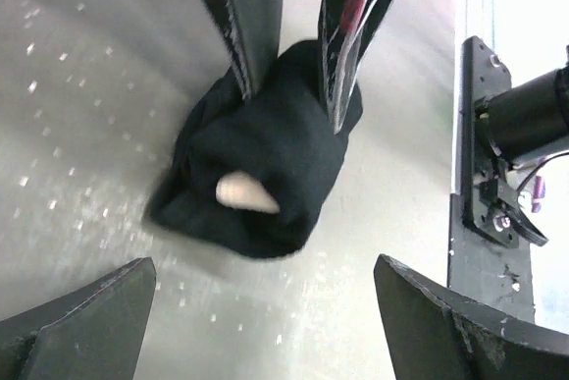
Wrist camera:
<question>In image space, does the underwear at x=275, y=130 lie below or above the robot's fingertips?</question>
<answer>above</answer>
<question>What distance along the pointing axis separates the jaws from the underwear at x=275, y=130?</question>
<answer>about 32 mm</answer>
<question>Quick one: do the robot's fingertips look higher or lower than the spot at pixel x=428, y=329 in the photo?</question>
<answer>higher</answer>
